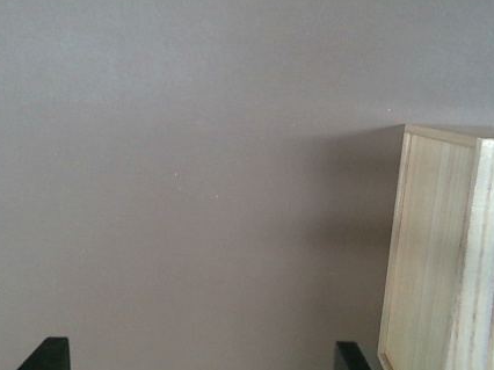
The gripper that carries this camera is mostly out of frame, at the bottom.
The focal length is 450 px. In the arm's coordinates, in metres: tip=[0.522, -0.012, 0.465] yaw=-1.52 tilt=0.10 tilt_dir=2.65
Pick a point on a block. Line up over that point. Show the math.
Block: pixel (488, 332)
Where the gripper would land: (241, 182)
Offset right in the image ≈ 0.245 m
Offset up in the image ≈ -0.120 m
Image right, in the arm's axes = (cos(yaw), sin(yaw)) = (cos(-1.52), sin(-1.52)) = (0.051, -0.999)
Image up, in the arm's axes = (-sin(yaw), cos(yaw)) = (0.999, 0.051)
Move = offset right * image right + offset up * image up = 0.245 * (0.051, -0.999) + (-0.120) * (0.999, 0.051) = (-0.107, -0.251) m
New position = tip + move = (0.522, -0.012) + (-0.107, -0.251) = (0.415, -0.263) m
Length of the move = sqrt((-0.107)^2 + (-0.251)^2) = 0.273 m
Lined up before moving (within 0.02 m)? 0.273 >= 0.02, so no
